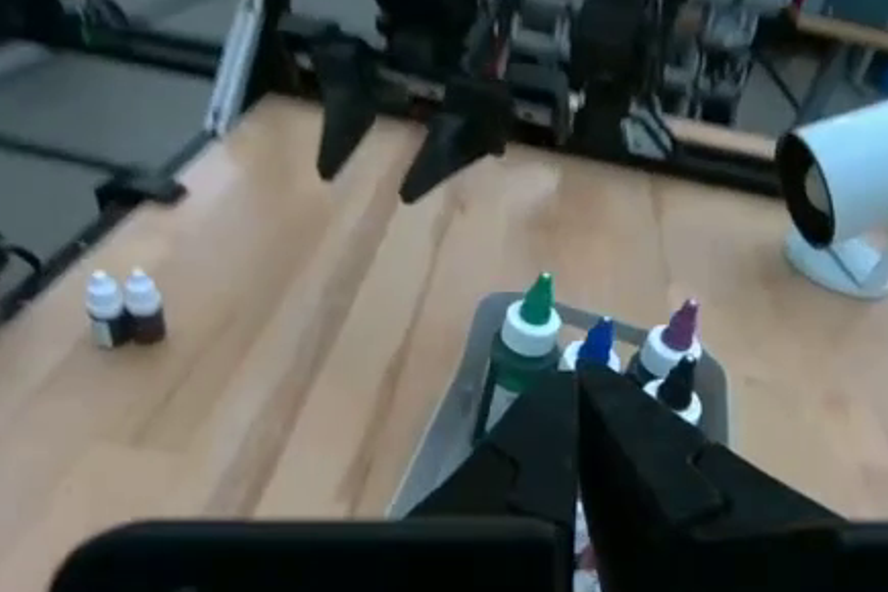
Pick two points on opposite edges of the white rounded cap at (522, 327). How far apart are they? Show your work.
Physical span ≈ 2.6 cm
Edge pixels: (503, 323), (556, 336)
Span in the image = √((556 - 503)² + (336 - 323)²) = 55 px
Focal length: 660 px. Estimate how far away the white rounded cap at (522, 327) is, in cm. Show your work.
Distance from the camera = focal length · physical span / span in the image = 660 · 2.6 / 55 = 31.2 cm
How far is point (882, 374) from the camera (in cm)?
50.2
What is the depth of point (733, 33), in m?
2.098
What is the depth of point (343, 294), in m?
0.463
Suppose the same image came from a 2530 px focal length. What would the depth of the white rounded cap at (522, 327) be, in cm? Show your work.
Distance from the camera = focal length · physical span / span in the image = 2530 · 2.6 / 55 = 119.6 cm
